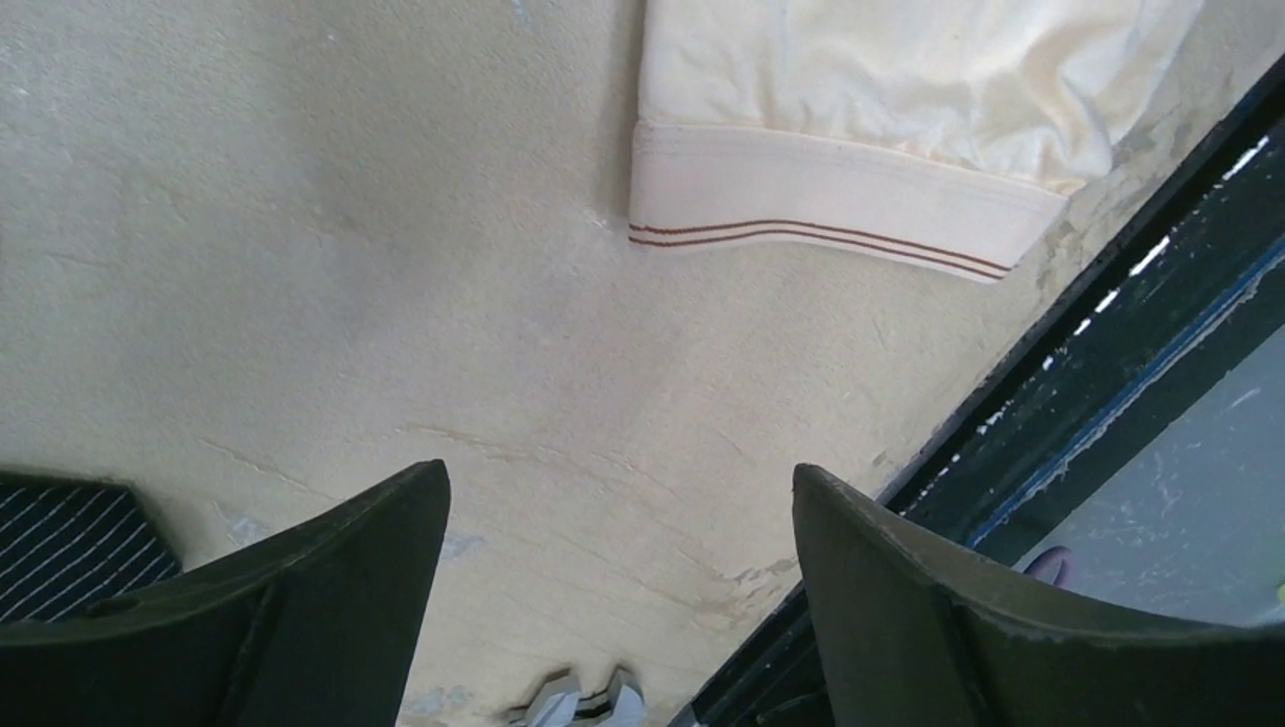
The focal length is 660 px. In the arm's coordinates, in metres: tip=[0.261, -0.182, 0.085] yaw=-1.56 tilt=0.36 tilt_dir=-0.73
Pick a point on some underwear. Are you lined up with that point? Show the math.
Underwear: pixel (866, 78)
Spot straight below the gripper: (569, 315)
Error right in the picture ≈ 0.093 m
Error up in the picture ≈ 0.068 m
Picture right, in the arm's axes = (cos(yaw), sin(yaw)) = (cos(-1.56), sin(-1.56)) = (0.011, -1.000)
Picture up, in the arm's axes = (-sin(yaw), cos(yaw)) = (1.000, 0.011)
Move = error right × picture right + error up × picture up = 0.093 × (0.011, -1.000) + 0.068 × (1.000, 0.011) = (0.069, -0.092) m
Goal = tip + move = (0.261, -0.182) + (0.069, -0.092) = (0.330, -0.274) m
Distance to move = √(0.069² + (-0.092)²) = 0.115 m
Lined up (within 0.02 m)? 0.115 ≥ 0.02, so no
